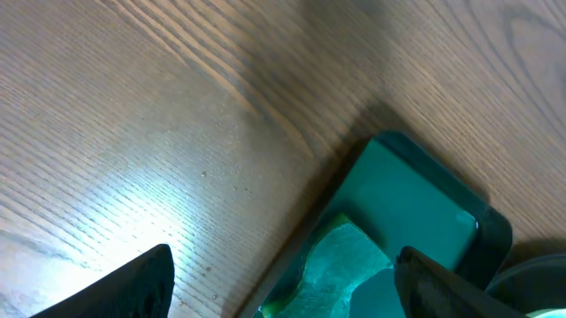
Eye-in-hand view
Question: Tell me the distance between point (512, 279) and point (80, 168).
1: 0.222 m
2: 0.453 m
3: 0.109 m
Answer: 2

Question: Tell me the distance between point (30, 225) and point (115, 157).
1: 0.132 m
2: 0.209 m
3: 0.330 m
4: 0.084 m
Answer: 4

Question: Tell me the distance between point (255, 276) and point (506, 293).
1: 0.711 m
2: 0.286 m
3: 1.121 m
4: 0.451 m
Answer: 2

